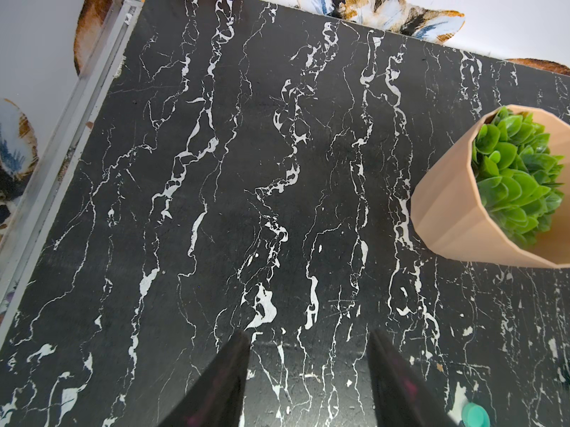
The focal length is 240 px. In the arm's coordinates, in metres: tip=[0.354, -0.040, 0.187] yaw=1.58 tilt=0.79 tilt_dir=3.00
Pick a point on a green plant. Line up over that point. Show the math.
Green plant: pixel (516, 168)
Spot straight below the gripper: (286, 309)
Gap right in the image ~ 0.173 m
Gap up in the image ~ 0.104 m
Image right, in the arm's axes = (cos(yaw), sin(yaw)) = (cos(1.58), sin(1.58)) = (-0.009, 1.000)
Image up, in the arm's axes = (-sin(yaw), cos(yaw)) = (-1.000, -0.009)
Move = gap right * image right + gap up * image up = 0.173 * (-0.009, 1.000) + 0.104 * (-1.000, -0.009) = (-0.106, 0.172) m
Goal = tip + move = (0.354, -0.040) + (-0.106, 0.172) = (0.248, 0.132) m
Distance to move = sqrt((-0.106)**2 + 0.172**2) = 0.202 m
Lined up before moving (within 0.02 m)? 0.202 >= 0.02, so no
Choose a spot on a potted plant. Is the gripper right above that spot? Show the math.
Potted plant: pixel (473, 215)
Spot straight below the gripper: (286, 309)
Gap right in the image ~ 0.140 m
Gap up in the image ~ 0.071 m
Image right, in the arm's axes = (cos(yaw), sin(yaw)) = (cos(1.58), sin(1.58)) = (-0.009, 1.000)
Image up, in the arm's axes = (-sin(yaw), cos(yaw)) = (-1.000, -0.009)
Move = gap right * image right + gap up * image up = 0.140 * (-0.009, 1.000) + 0.071 * (-1.000, -0.009) = (-0.072, 0.139) m
Goal = tip + move = (0.354, -0.040) + (-0.072, 0.139) = (0.282, 0.099) m
Distance to move = sqrt((-0.072)**2 + 0.139**2) = 0.157 m
Lined up (within 0.02 m)? 0.157 >= 0.02, so no
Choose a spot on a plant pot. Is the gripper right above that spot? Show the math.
Plant pot: pixel (454, 226)
Spot straight below the gripper: (286, 309)
Gap right in the image ~ 0.146 m
Gap up in the image ~ 0.070 m
Image right, in the arm's axes = (cos(yaw), sin(yaw)) = (cos(1.58), sin(1.58)) = (-0.009, 1.000)
Image up, in the arm's axes = (-sin(yaw), cos(yaw)) = (-1.000, -0.009)
Move = gap right * image right + gap up * image up = 0.146 * (-0.009, 1.000) + 0.070 * (-1.000, -0.009) = (-0.071, 0.145) m
Goal = tip + move = (0.354, -0.040) + (-0.071, 0.145) = (0.283, 0.105) m
Distance to move = sqrt((-0.071)**2 + 0.145**2) = 0.161 m
Lined up (within 0.02 m)? 0.161 >= 0.02, so no
